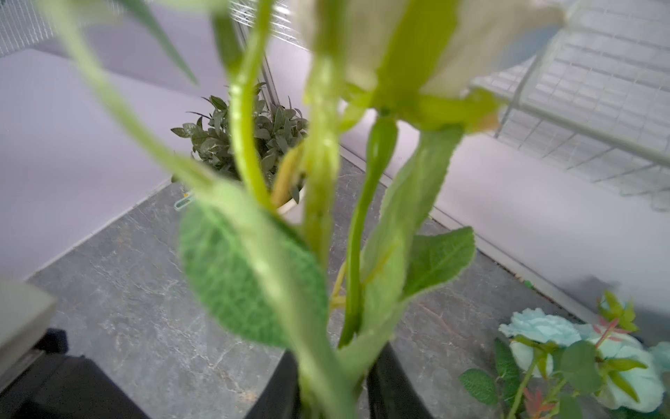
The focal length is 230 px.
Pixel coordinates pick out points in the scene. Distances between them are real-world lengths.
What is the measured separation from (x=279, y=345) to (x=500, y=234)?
40.9 centimetres

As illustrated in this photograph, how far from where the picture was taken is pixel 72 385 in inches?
4.11

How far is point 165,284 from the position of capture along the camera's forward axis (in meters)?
0.392

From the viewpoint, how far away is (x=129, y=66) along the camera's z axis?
0.416 m

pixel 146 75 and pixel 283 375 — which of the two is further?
pixel 146 75

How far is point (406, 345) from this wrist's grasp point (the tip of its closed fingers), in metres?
0.269

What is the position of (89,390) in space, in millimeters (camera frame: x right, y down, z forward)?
(-112, 79, 107)

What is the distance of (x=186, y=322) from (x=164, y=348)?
0.039m

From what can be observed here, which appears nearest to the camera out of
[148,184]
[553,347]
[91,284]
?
[553,347]

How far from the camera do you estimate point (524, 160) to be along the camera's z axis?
0.284 meters

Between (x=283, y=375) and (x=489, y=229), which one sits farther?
(x=489, y=229)

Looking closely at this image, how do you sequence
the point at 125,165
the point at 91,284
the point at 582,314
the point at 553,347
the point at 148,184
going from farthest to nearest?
the point at 148,184
the point at 125,165
the point at 91,284
the point at 582,314
the point at 553,347

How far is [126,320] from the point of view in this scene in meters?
0.365

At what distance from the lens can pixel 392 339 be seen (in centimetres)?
31.9

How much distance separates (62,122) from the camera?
0.396 metres

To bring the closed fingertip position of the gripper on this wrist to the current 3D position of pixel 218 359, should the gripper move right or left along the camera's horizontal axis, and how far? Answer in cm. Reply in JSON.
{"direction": "left", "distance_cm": 16.4}

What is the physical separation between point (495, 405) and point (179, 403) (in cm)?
39.0

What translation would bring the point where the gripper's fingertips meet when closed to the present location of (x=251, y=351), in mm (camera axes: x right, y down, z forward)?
(-119, 140, 232)

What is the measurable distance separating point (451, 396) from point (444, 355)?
39 millimetres

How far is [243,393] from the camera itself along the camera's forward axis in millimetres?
303

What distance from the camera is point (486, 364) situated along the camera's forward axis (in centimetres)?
29.6

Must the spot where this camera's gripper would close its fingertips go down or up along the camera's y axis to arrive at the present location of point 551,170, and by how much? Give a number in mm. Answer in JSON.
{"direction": "up", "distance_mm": 88}

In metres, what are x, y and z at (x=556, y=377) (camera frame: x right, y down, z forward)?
(0.239, 0.174, 0.254)

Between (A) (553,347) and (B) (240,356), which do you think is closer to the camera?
(A) (553,347)

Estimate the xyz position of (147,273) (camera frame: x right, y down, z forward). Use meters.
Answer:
(-0.325, 0.111, 0.405)

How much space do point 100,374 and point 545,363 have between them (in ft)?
1.288

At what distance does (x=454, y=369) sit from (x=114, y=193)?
688mm
